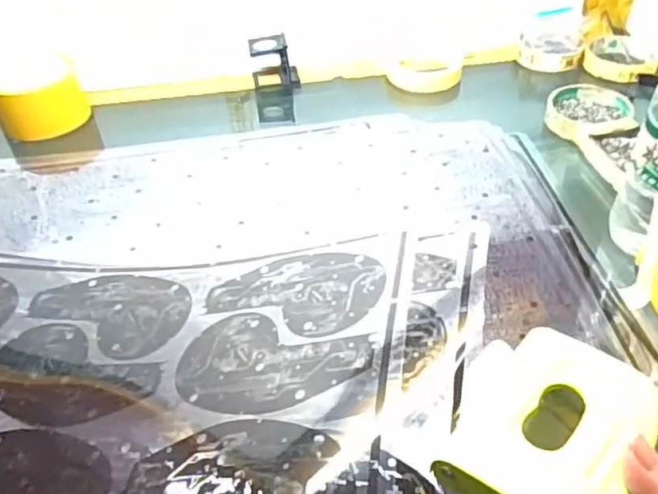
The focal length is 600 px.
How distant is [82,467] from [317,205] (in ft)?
0.931

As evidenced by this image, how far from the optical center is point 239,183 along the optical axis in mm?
578

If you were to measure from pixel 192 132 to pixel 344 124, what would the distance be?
0.226m

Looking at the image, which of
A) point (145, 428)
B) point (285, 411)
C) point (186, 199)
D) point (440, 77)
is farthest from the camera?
point (440, 77)

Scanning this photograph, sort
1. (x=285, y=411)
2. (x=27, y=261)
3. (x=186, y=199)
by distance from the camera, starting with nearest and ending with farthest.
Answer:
(x=285, y=411) → (x=27, y=261) → (x=186, y=199)

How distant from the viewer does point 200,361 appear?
15.20 inches

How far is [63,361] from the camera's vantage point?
1.391ft

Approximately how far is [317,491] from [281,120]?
566 mm

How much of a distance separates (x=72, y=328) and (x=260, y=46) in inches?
16.00

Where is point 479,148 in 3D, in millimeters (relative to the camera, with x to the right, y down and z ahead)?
(153, -99, 603)

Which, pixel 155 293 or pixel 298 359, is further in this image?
pixel 155 293

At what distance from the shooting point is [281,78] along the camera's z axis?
72.5 cm

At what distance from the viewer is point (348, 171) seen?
58.6cm

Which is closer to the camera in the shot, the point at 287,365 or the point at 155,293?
the point at 287,365

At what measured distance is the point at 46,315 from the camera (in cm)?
46.1

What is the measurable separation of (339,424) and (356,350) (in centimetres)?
4.5

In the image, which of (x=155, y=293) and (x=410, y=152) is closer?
(x=155, y=293)

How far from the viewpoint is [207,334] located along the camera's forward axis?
1.325ft

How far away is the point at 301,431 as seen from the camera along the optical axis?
0.309 m

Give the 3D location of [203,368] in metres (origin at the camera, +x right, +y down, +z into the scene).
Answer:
(-0.077, 0.075, 0.380)

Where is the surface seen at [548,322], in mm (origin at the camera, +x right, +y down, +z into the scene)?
(160, 55, 435)

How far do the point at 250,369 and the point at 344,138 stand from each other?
32.9 centimetres

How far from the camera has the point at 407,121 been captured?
649 mm
